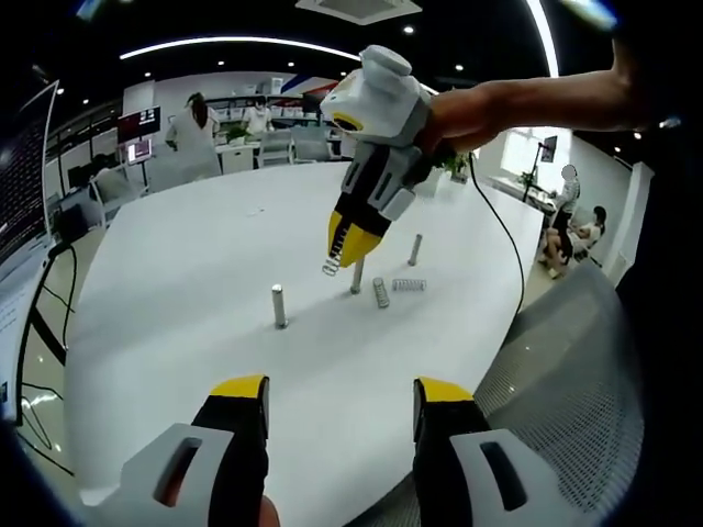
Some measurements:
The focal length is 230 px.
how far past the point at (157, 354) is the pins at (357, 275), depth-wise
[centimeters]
approximately 11.9 centimeters
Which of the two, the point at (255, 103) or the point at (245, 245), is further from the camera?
the point at (255, 103)
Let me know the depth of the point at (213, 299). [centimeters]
approximately 29.2 centimeters
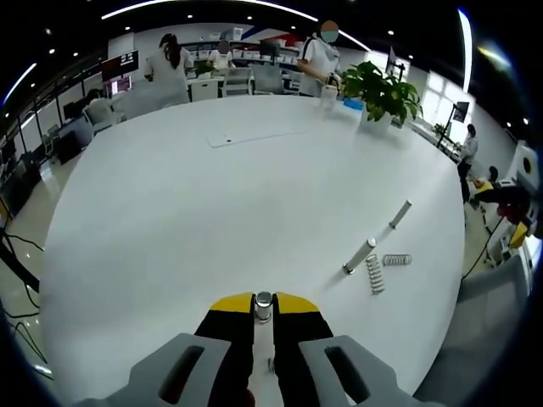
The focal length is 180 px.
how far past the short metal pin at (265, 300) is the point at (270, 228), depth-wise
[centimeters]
approximately 12.6 centimeters
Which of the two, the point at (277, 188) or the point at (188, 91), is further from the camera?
the point at (188, 91)
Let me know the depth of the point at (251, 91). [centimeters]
approximately 243.8 centimeters
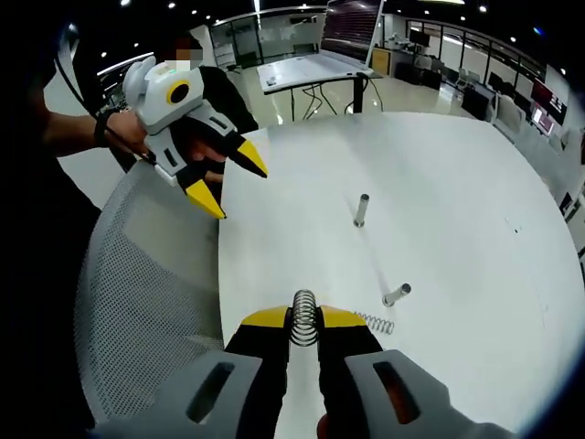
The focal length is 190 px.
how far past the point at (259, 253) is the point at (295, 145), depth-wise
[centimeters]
approximately 14.3 centimeters
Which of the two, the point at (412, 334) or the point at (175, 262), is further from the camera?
the point at (175, 262)
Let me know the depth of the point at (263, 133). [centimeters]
approximately 46.4 centimeters
